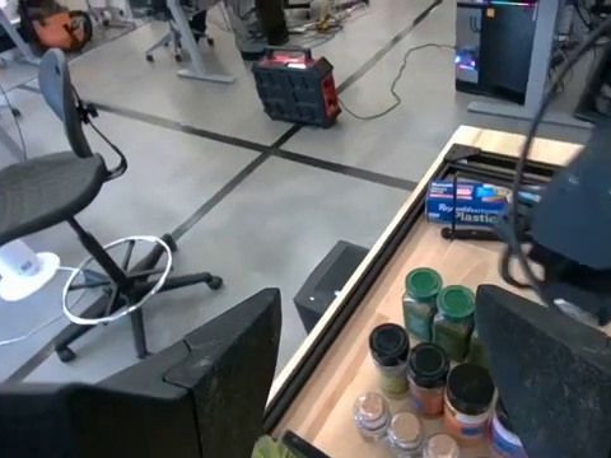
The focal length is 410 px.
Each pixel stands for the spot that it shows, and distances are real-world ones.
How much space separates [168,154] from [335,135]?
3.674ft

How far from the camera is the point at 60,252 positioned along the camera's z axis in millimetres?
2313

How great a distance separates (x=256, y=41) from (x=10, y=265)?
265.4 centimetres

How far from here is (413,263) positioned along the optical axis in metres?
0.695

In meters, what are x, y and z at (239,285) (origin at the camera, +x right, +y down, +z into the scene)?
(-0.283, 0.248, 1.832)

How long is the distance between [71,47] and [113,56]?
0.619 m

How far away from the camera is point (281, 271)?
6.022 feet

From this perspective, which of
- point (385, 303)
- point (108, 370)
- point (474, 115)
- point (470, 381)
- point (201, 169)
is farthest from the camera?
point (201, 169)

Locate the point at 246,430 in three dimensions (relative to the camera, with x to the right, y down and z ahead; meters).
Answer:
(-0.012, 0.040, 0.081)

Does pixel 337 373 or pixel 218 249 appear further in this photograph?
pixel 218 249

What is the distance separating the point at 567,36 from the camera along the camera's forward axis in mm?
2227

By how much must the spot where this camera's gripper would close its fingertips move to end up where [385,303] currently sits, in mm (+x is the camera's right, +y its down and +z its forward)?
(110, 99, 545)

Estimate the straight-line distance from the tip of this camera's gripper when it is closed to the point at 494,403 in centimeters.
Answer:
34.3

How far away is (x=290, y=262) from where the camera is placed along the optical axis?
1.863 metres

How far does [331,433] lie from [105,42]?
568.2 centimetres

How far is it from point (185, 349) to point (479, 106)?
8.831 feet

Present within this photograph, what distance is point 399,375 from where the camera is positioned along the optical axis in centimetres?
45.3

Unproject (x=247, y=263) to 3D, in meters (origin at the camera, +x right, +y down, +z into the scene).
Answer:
(-0.261, 0.160, 1.915)

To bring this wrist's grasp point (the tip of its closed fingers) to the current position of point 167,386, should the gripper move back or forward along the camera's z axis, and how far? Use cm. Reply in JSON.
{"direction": "back", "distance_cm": 4.8}

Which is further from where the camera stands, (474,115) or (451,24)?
(451,24)

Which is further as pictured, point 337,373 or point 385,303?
point 385,303

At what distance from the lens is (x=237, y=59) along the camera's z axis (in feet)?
12.475

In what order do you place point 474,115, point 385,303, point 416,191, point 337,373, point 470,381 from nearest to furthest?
point 470,381
point 337,373
point 385,303
point 416,191
point 474,115

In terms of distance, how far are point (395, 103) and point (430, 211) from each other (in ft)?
7.038

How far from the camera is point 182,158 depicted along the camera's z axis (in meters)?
2.741

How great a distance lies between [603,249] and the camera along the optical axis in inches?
9.07

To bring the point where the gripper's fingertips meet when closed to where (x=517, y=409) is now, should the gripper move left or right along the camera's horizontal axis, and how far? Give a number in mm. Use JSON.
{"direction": "right", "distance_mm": 26}
